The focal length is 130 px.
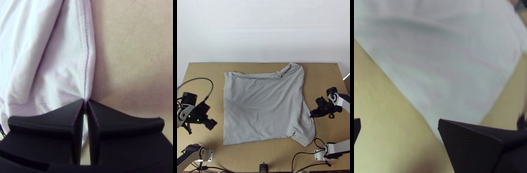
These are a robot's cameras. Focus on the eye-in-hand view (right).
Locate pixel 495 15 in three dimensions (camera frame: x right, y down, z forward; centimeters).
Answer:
(20.3, -22.7, 36.5)

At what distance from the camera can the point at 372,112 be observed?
19.1 centimetres

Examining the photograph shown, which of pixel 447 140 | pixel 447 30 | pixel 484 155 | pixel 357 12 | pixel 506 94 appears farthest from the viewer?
pixel 506 94

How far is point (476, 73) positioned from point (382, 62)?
0.20 meters

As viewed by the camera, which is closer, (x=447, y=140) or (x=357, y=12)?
(x=447, y=140)

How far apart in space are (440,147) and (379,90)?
15.5 cm

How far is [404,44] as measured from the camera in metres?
0.23

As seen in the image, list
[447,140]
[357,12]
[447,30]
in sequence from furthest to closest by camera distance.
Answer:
[447,30]
[357,12]
[447,140]

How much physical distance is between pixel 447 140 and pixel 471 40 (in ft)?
0.84

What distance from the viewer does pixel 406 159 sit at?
0.670ft

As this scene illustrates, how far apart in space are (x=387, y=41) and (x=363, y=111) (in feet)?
0.43

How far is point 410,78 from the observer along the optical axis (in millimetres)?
223

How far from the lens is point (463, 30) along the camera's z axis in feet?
0.95

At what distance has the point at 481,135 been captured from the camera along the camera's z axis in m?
0.06

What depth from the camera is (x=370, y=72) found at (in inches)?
7.75

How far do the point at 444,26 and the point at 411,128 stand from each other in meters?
0.22

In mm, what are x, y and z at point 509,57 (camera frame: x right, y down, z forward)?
(216, -85, 353)

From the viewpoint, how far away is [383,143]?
191 mm

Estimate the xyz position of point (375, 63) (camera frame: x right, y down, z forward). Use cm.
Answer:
(-10.9, -4.1, 20.1)

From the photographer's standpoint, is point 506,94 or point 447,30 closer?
point 447,30

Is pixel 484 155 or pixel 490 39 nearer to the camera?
pixel 484 155

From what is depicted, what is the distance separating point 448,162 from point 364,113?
19.0 cm

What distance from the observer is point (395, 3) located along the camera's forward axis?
22.7 cm
